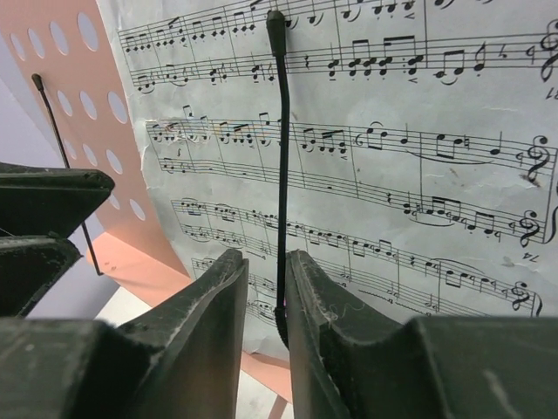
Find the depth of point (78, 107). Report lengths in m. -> It's roughly 0.252 meters from the lens.
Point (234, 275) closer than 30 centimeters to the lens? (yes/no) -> Yes
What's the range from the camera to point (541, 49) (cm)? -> I'd say 8.3 centimeters.
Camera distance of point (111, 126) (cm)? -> I'd estimate 24.0 centimeters.
